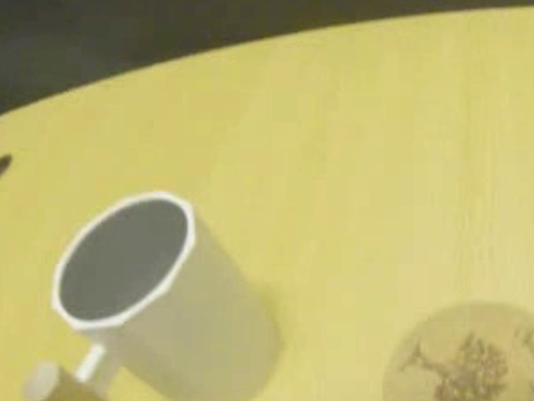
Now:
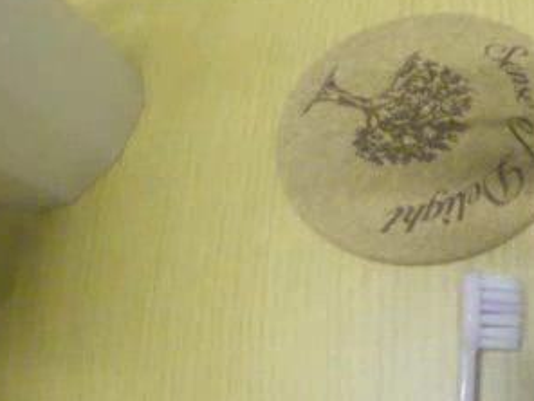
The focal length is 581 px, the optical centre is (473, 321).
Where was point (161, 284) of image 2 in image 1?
out of view
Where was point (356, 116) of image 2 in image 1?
[435, 376]
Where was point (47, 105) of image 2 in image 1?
[227, 348]
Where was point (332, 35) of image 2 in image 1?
[414, 311]
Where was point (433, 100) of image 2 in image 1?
[484, 368]
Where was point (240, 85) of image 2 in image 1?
[353, 342]
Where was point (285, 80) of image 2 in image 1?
[385, 344]
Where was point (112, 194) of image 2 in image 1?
out of view
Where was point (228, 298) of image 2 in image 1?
out of view
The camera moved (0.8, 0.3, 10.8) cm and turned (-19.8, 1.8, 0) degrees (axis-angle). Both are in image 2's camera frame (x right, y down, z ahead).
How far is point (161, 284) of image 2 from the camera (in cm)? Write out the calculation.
In image 1: out of view, so can't triangulate
Depth ≈ 16.4 cm
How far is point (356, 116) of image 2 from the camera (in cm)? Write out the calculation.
In image 1: (435, 376)
Lens distortion: too large to triangulate
Depth ≈ 16.3 cm
